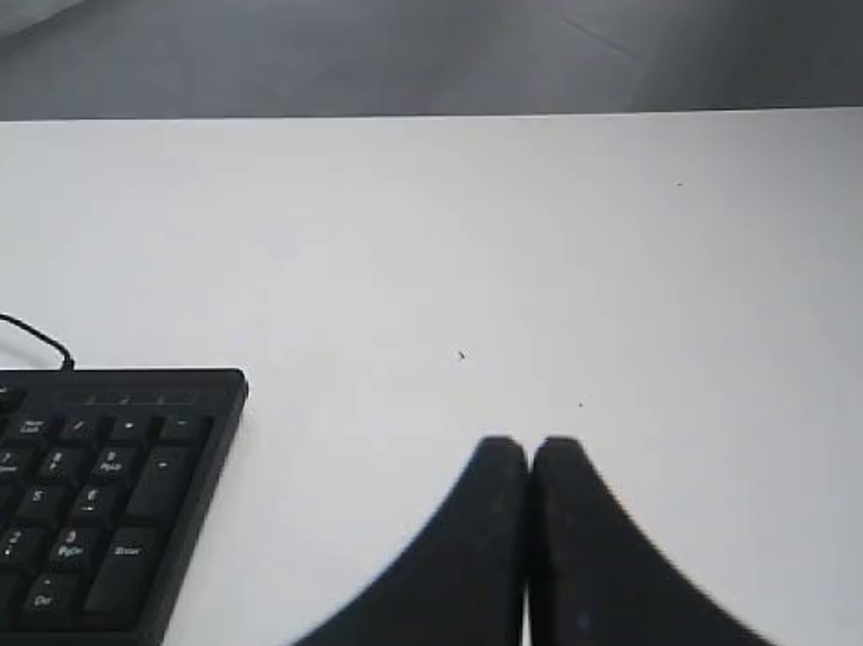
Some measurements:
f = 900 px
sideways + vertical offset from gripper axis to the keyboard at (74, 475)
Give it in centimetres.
16.3 cm left, then 10.6 cm down

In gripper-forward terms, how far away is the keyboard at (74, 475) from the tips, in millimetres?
193 mm

